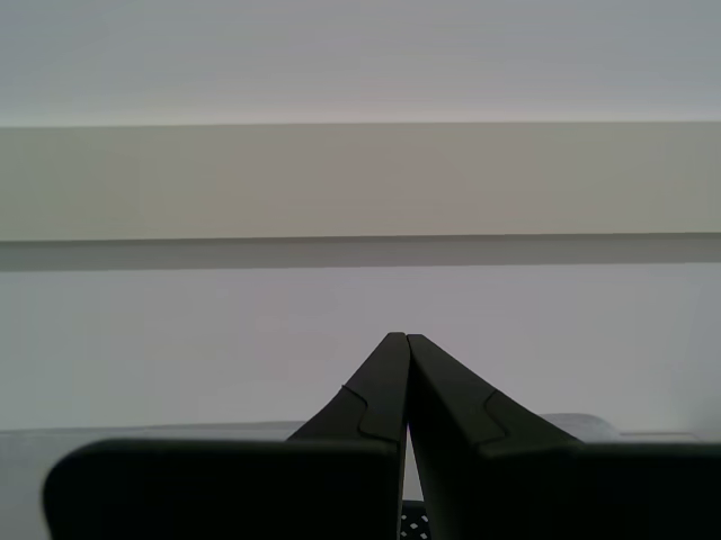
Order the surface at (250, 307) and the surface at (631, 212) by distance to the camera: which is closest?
The surface at (631, 212)
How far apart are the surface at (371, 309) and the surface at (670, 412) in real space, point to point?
44.5 centimeters
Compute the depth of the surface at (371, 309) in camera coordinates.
54.0 centimeters
